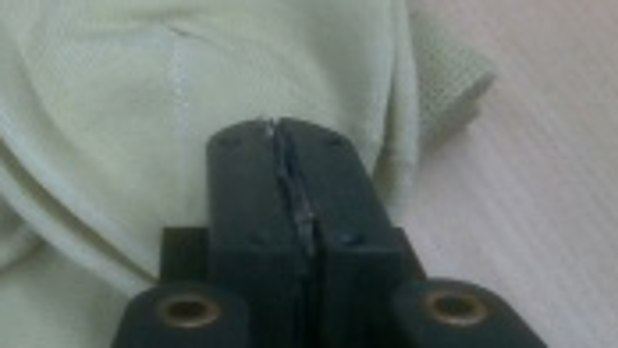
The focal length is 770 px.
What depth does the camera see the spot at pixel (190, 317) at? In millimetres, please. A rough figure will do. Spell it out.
Sixty-five millimetres

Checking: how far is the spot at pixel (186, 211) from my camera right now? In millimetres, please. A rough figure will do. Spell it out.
Ninety-six millimetres

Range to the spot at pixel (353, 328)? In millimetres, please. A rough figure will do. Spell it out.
Seventy-three millimetres

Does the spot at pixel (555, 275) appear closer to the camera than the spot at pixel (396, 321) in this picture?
Nope

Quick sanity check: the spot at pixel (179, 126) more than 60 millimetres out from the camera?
Yep

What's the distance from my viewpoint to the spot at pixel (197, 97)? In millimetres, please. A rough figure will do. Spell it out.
One hundred millimetres

